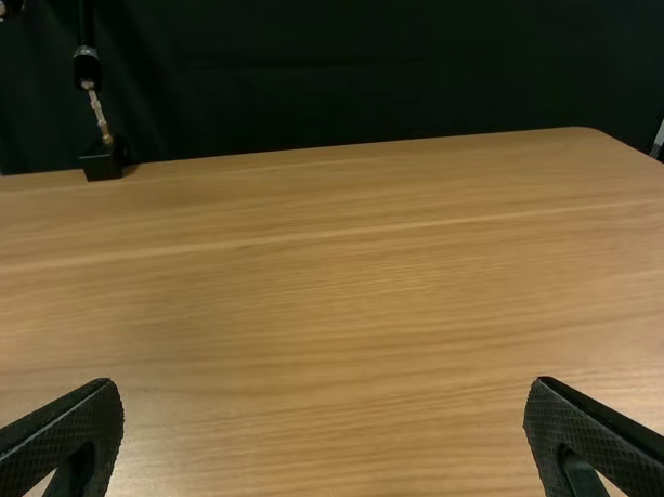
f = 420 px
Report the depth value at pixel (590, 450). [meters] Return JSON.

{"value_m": 0.072}

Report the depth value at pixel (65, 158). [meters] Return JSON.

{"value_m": 0.678}

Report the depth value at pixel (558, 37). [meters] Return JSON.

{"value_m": 0.663}

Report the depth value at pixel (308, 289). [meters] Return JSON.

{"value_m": 0.355}

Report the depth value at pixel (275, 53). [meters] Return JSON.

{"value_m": 0.636}

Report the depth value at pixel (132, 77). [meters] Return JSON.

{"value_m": 0.636}

